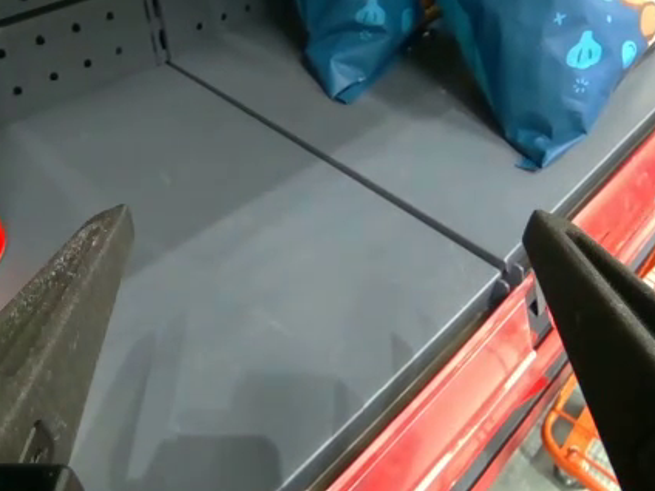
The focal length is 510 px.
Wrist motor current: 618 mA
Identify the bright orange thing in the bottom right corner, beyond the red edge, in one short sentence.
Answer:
It looks like part of an orange shopping cart or trolley.
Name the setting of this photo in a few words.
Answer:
A store shelf
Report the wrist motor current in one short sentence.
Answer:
The wrist motor current is 618 mA.
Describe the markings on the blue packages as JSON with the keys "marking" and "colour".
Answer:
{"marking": "small printed drawings", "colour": "light blue"}
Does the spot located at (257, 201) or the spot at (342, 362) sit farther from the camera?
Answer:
Looks like the spot located at (257, 201).
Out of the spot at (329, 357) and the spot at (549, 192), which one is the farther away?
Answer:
the spot at (549, 192)
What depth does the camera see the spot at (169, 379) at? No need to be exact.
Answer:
About 0.18m from the camera.
